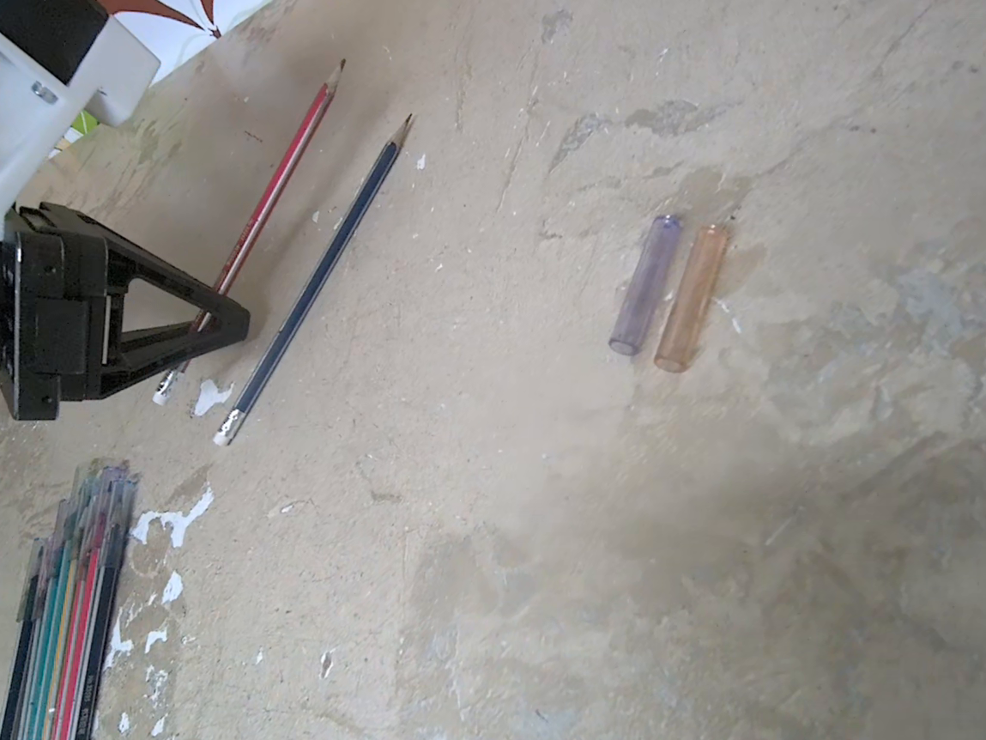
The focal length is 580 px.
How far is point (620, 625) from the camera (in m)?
0.175
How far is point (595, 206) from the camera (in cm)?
22.8
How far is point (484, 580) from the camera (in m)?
0.202
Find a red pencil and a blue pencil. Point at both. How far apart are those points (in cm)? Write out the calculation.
Red pencil: at (279, 185), depth ≈ 33.7 cm
Blue pencil: at (323, 263), depth ≈ 29.7 cm
Gap across the image ≈ 6.7 cm
Depth gap = 33.7 − 29.7 = 4.0 cm
Distance = √(gap across the image² + depth gap²) = √(6.7² + 4.0²) = 7.8 cm
